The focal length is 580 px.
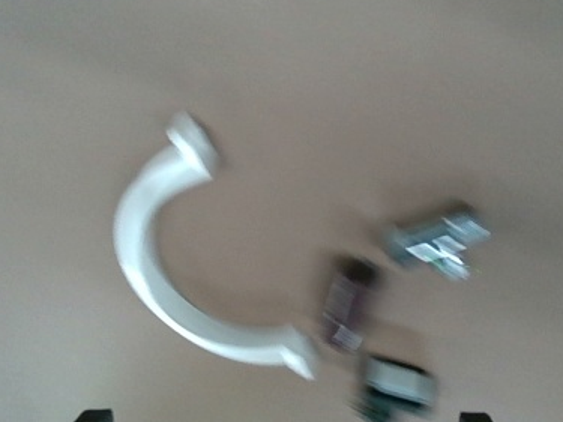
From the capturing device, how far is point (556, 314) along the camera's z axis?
0.380 m

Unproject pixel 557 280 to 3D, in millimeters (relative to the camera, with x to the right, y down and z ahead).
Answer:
(181, 45, 367)

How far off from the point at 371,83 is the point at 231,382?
272 mm

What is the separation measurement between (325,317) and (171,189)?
0.136 metres

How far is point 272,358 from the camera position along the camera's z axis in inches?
16.70

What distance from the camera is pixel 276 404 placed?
1.565 ft

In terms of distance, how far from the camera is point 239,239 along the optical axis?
15.72 inches

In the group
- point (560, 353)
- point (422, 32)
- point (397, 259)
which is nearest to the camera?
point (422, 32)

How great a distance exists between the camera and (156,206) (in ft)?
1.299

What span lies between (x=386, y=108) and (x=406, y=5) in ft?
0.189

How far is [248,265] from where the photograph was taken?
40.9 cm

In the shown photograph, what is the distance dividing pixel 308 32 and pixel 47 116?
17.7 centimetres

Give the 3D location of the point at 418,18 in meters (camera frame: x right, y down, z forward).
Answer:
(0.073, -0.102, 0.305)

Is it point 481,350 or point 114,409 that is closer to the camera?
point 481,350

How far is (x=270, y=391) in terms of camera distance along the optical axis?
0.470 meters

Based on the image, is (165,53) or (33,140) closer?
(165,53)

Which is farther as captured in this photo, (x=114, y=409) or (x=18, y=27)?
(x=114, y=409)

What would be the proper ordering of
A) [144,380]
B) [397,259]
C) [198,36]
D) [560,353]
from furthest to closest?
[144,380], [560,353], [397,259], [198,36]

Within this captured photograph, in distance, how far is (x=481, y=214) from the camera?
35.4 cm

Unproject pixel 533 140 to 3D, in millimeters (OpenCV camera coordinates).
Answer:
(145, -41, 324)

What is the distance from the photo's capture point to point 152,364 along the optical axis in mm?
479

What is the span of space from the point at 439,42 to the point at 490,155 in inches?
2.90

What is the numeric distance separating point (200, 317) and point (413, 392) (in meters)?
0.165
